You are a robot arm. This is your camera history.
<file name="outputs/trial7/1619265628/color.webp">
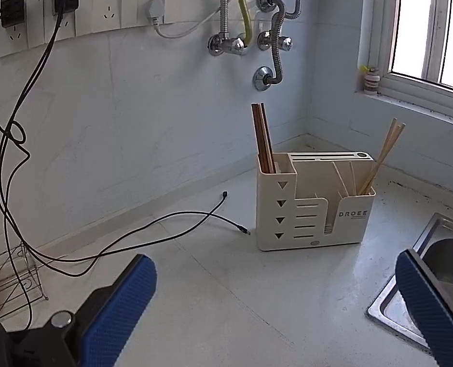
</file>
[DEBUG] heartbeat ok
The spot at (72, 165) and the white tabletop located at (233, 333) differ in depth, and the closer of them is the white tabletop located at (233, 333).
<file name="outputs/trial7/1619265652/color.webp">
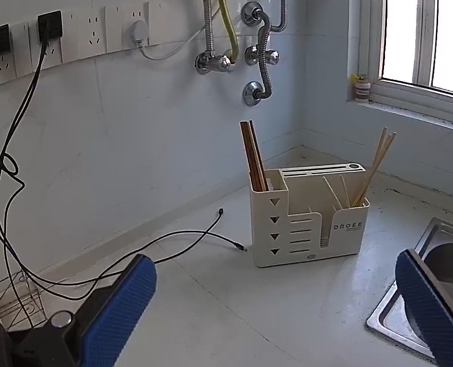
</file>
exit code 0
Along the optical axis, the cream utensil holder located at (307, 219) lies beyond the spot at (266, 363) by 0.122 m.
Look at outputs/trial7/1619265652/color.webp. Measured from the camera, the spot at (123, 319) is 0.089 m away.
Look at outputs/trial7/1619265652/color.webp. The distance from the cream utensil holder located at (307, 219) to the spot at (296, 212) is 0.042 m.
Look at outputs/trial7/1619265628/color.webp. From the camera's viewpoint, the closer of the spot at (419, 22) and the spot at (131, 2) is the spot at (131, 2).
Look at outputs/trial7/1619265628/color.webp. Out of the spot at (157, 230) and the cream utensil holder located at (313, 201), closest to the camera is the cream utensil holder located at (313, 201).
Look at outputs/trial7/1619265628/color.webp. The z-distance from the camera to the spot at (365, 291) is 0.445 m.
